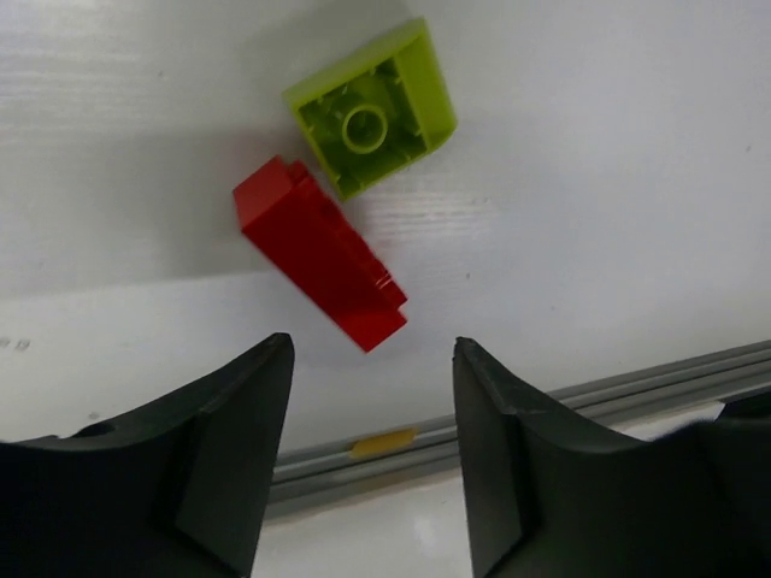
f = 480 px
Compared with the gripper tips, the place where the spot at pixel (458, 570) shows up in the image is lower.
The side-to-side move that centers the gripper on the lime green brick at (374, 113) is 0.1 inches to the right.
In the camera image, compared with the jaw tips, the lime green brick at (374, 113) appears higher.
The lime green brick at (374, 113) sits 5.2 inches from the camera.
